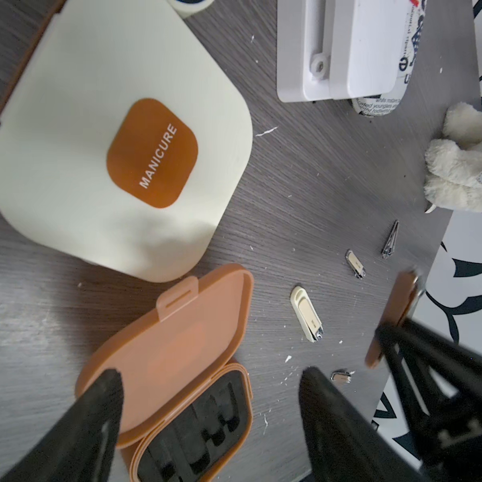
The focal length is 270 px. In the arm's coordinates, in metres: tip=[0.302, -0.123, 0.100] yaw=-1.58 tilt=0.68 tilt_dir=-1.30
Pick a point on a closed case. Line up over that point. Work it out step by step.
Closed case: pixel (80, 125)
Spot straight below the gripper: (149, 324)
Error right in the image ≈ -0.018 m
Error up in the image ≈ 0.083 m
Image right, in the arm's axes = (cos(yaw), sin(yaw)) = (cos(-1.58), sin(-1.58)) = (-0.009, -1.000)
Image up, in the arm's axes = (-sin(yaw), cos(yaw)) = (1.000, -0.009)
Move = error right × image right + error up × image up = -0.018 × (-0.009, -1.000) + 0.083 × (1.000, -0.009) = (0.083, 0.017) m
New position = tip + move = (0.302, -0.123) + (0.083, 0.017) = (0.385, -0.106) m
Distance to move = √(0.083² + 0.017²) = 0.085 m
Lined up before moving (within 0.02 m)? 0.085 ≥ 0.02, so no
